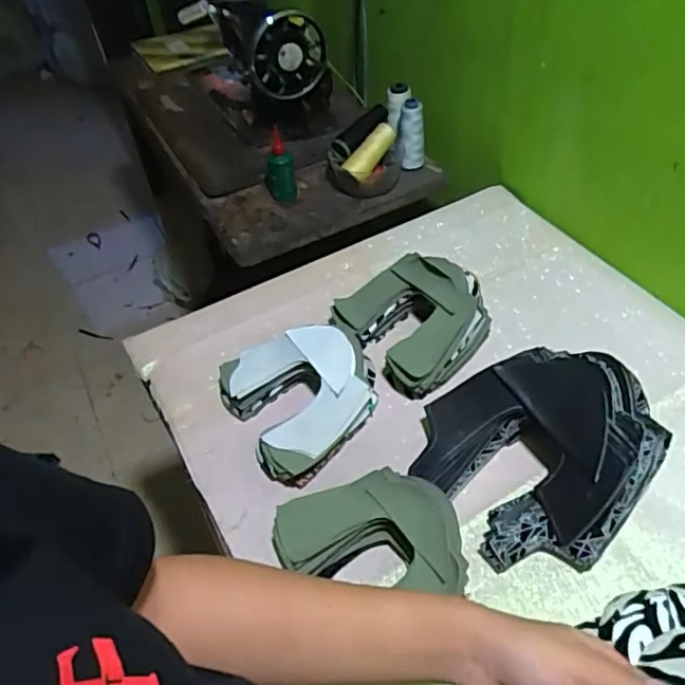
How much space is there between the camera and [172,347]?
761mm

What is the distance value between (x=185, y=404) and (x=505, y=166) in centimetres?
61.7

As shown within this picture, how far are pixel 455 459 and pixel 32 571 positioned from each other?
468mm

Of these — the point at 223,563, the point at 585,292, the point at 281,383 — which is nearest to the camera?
the point at 223,563

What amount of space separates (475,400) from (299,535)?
0.727 feet

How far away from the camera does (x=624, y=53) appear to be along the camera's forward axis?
66.7 cm

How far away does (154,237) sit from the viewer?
216.8 centimetres

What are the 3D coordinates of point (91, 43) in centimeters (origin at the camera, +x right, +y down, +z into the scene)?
(-91.0, -108.2, 214.5)

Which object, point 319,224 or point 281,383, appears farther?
point 319,224

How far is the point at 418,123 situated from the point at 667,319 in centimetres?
47.7

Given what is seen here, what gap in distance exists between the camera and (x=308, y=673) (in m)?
0.362

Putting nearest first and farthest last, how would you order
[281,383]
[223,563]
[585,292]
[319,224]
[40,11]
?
1. [223,563]
2. [281,383]
3. [585,292]
4. [319,224]
5. [40,11]

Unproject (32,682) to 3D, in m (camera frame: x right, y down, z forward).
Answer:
(-0.087, 0.095, 0.172)

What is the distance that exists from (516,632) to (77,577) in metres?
0.253

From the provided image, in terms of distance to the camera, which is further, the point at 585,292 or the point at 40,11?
the point at 40,11

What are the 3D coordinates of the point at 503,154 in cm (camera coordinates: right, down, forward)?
(25.4, -29.6, 93.9)

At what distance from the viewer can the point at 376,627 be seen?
363mm

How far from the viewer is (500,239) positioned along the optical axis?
0.865 m

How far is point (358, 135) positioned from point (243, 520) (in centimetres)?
62.9

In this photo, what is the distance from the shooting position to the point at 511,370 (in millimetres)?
612

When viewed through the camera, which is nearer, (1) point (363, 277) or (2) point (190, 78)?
(1) point (363, 277)

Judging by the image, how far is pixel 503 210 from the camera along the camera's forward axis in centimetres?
91.5

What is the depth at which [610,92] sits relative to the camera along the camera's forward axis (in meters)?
0.693
